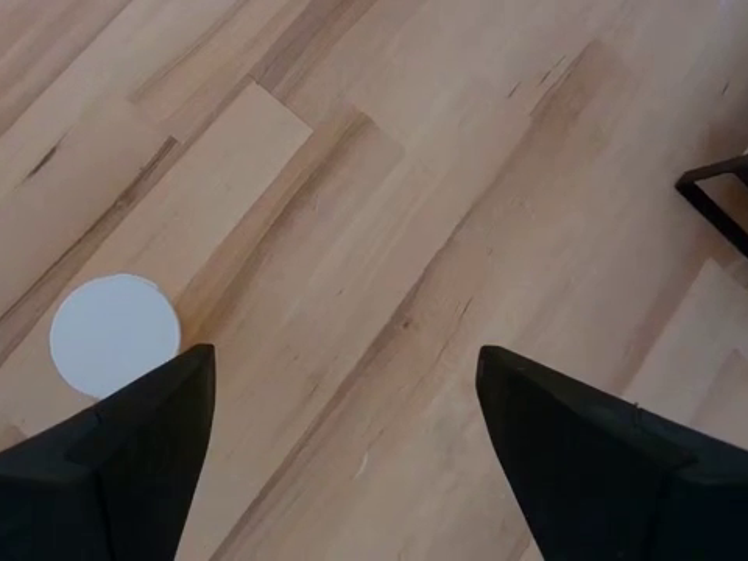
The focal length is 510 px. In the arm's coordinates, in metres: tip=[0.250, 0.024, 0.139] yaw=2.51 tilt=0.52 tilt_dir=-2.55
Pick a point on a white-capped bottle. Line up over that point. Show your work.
White-capped bottle: at (116, 332)
Where the gripper would land: (272, 362)
Offset right in the image ≈ -0.065 m
Offset up in the image ≈ 0.012 m
Image right, in the arm's axes = (cos(yaw), sin(yaw)) = (cos(2.51), sin(2.51)) = (-0.807, 0.590)
Image up, in the arm's axes = (-sin(yaw), cos(yaw)) = (-0.590, -0.807)
Move = offset right × image right + offset up × image up = -0.065 × (-0.807, 0.590) + 0.012 × (-0.590, -0.807) = (0.045, -0.048) m
Goal = tip + move = (0.250, 0.024) + (0.045, -0.048) = (0.295, -0.024) m
Distance to move = √(0.045² + (-0.048)²) = 0.066 m
Lined up before moving (within 0.02 m)? 0.066 ≥ 0.02, so no
